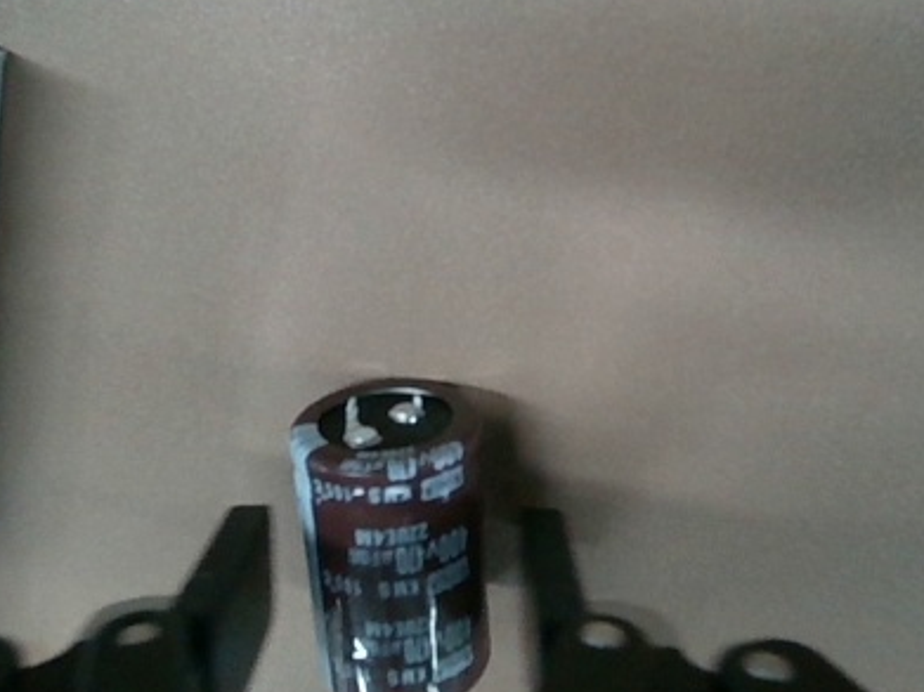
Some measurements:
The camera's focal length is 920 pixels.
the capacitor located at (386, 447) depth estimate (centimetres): 13.8
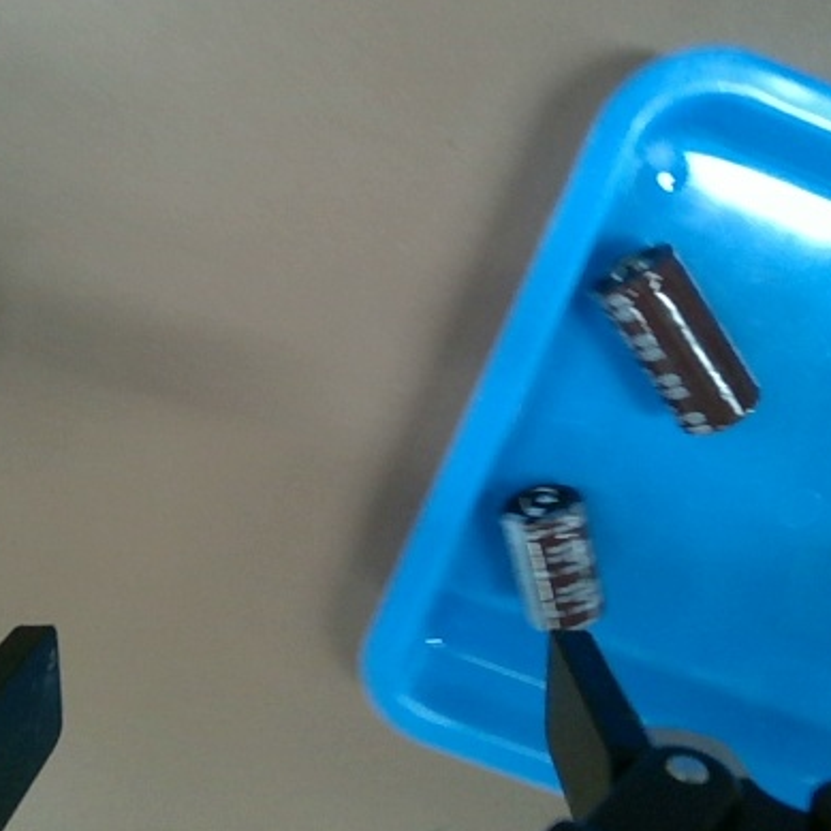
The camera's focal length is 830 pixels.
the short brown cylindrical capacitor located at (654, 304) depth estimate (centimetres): 26.4
